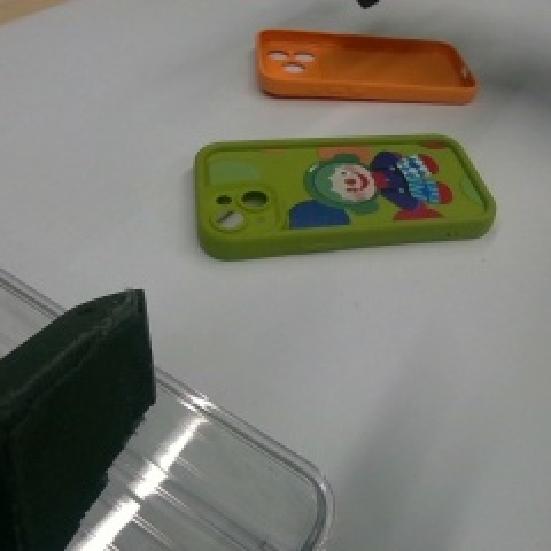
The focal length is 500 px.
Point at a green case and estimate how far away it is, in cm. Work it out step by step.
Pixel: (322, 193)
Opposite edges: (196, 203), (480, 183)
Span in pixels = √((480 - 196)² + (203 - 183)²) = 285 px
Real span ≈ 14.9 cm
Depth = focal length × real span / span in pixels = 500 × 14.9 / 285 = 26.1 cm
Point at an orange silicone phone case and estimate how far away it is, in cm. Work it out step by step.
Pixel: (313, 63)
Opposite edges: (257, 62), (470, 70)
Span in pixels = √((470 - 257)² + (70 - 62)²) = 213 px
Real span ≈ 15.4 cm
Depth = focal length × real span / span in pixels = 500 × 15.4 / 213 = 36.2 cm
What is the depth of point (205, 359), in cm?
19.8
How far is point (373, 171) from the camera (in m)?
0.27
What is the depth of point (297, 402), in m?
0.19
